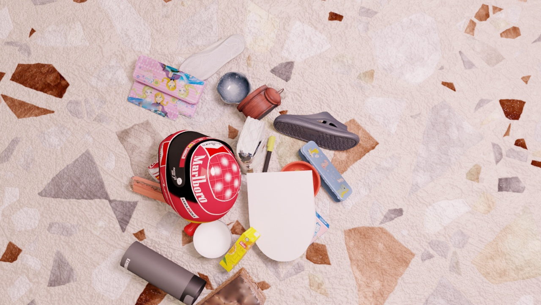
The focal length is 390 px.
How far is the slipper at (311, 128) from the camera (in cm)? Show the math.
Edge pixels: (278, 115), (358, 143)
Physical size across the view ≈ 26.1 cm
Size in the image = √((358 − 278)² + (143 − 115)²) = 85 px
Distance from the camera = focal length × physical size / size in the image = 390 × 26.1 / 85 = 119.8 cm
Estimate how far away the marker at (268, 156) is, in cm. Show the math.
Edge pixels: (272, 135), (264, 172)
Physical size across the view ≈ 11.8 cm
Size in the image = √((272 − 264)² + (172 − 135)²) = 38 px
Distance from the camera = focal length × physical size / size in the image = 390 × 11.8 / 38 = 121.1 cm
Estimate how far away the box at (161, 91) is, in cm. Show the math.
Edge pixels: (133, 73), (199, 100)
Physical size across the view ≈ 23.0 cm
Size in the image = √((199 − 133)² + (100 − 73)²) = 71 px
Distance from the camera = focal length × physical size / size in the image = 390 × 23.0 / 71 = 126.3 cm
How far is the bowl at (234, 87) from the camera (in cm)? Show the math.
Edge pixels: (216, 87), (250, 87)
Physical size across the view ≈ 11.0 cm
Size in the image = 250 − 216 = 34 px
Distance from the camera = focal length × physical size / size in the image = 390 × 11.0 / 34 = 126.2 cm
